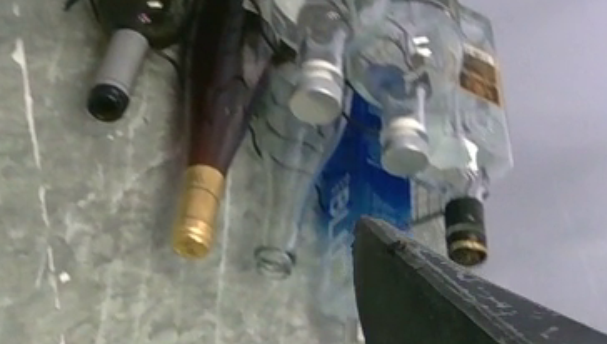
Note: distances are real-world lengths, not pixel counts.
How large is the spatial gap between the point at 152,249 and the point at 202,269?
0.168ft

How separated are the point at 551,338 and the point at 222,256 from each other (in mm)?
503

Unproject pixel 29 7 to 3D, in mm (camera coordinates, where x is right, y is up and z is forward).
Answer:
(-206, 124, 511)

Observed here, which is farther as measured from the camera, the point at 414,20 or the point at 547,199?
the point at 547,199

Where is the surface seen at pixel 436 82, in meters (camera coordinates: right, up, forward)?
(0.101, 0.071, 0.594)

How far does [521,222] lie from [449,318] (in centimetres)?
88.4

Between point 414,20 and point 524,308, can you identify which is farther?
point 414,20

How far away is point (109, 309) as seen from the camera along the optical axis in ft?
1.566

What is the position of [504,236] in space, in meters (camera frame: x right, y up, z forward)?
(0.244, -0.079, 0.965)

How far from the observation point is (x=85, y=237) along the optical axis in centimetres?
48.2

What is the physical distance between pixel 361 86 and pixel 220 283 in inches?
7.64

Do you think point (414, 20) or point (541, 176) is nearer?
point (414, 20)

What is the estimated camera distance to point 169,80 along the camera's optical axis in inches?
23.92

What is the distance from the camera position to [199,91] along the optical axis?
0.560 meters

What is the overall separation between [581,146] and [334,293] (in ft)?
1.401

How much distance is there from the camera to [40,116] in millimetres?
487

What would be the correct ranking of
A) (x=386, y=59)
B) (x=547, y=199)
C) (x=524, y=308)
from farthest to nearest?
(x=547, y=199), (x=386, y=59), (x=524, y=308)

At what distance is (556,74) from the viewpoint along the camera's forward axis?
36.84 inches

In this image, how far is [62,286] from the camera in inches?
17.88

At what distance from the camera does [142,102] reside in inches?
22.54

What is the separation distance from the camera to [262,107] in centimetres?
62.8

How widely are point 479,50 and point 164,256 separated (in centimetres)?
34.9

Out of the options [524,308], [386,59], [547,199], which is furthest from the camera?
[547,199]
